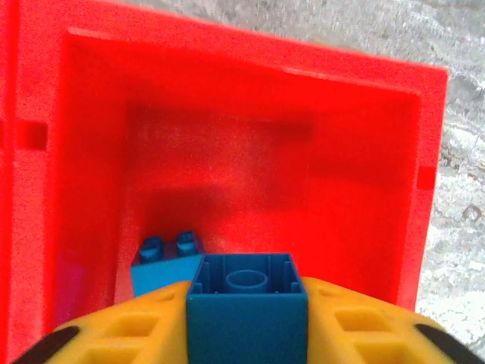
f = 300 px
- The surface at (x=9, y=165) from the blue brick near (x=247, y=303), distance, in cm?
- Somewhere around 6.8 cm.
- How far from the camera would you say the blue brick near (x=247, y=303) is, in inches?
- Its depth is about 3.1 in.
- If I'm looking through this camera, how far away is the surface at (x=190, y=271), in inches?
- 4.9 in, roughly.
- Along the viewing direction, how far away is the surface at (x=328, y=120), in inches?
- Close to 5.6 in.
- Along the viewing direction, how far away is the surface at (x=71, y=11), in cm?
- Somewhere near 6.9 cm.
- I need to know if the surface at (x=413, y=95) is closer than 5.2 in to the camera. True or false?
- True
